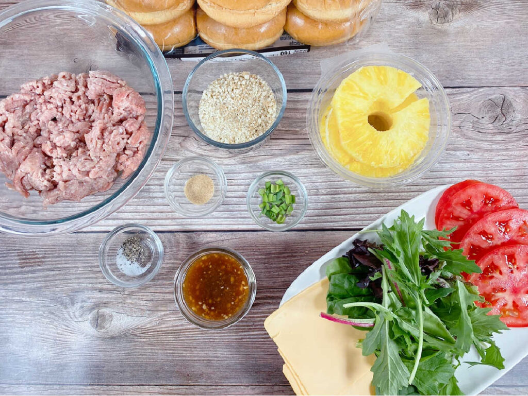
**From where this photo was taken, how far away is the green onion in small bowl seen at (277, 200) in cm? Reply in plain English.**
The green onion in small bowl seen at (277, 200) is at a depth of 51.9 cm.

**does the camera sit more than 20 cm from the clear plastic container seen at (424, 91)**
Yes

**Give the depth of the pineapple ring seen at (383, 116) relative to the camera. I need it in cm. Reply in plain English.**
Looking through the camera, the pineapple ring seen at (383, 116) is about 50.2 cm away.

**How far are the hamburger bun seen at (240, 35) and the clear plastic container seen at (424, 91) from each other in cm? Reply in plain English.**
The distance separating the hamburger bun seen at (240, 35) and the clear plastic container seen at (424, 91) is roughly 17.4 cm.

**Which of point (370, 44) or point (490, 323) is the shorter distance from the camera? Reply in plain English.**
Measured from the camera, the closer of point (370, 44) and point (490, 323) is point (490, 323).

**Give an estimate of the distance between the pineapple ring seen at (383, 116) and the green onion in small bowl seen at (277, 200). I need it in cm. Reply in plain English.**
Measured in 3D, the distance from the pineapple ring seen at (383, 116) to the green onion in small bowl seen at (277, 200) is 11.9 cm.

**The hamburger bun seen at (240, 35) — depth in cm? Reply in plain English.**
The photo places the hamburger bun seen at (240, 35) at a depth of 50.2 cm.

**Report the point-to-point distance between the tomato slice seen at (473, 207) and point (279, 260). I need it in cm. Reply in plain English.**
The distance of the tomato slice seen at (473, 207) from point (279, 260) is about 17.5 cm.

